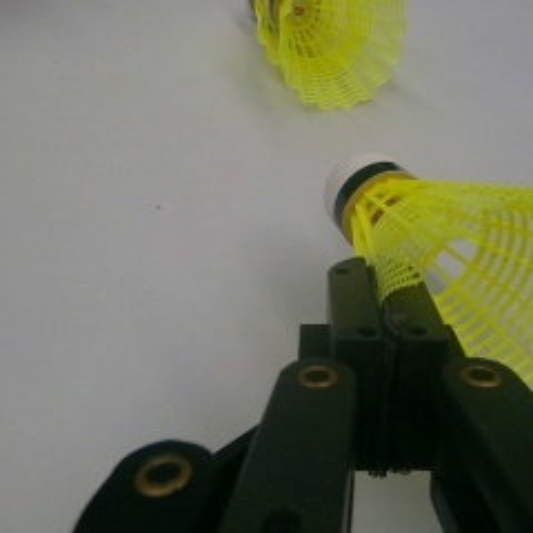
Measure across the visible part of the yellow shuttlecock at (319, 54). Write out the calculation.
Actual span ≈ 6.4 cm
Edge pixels: (267, 54), (398, 54)
Span in pixels = 398 - 267 = 131 px
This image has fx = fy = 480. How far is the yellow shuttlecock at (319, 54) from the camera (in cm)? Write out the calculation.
Distance = focal length * actual span / span in pixels = 480 * 6.4 / 131 = 23.5 cm
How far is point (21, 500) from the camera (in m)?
0.113
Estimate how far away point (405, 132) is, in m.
0.232
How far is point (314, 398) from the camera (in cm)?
6.6
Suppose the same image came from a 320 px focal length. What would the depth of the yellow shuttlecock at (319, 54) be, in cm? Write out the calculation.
Distance = focal length * actual span / span in pixels = 320 * 6.4 / 131 = 15.6 cm
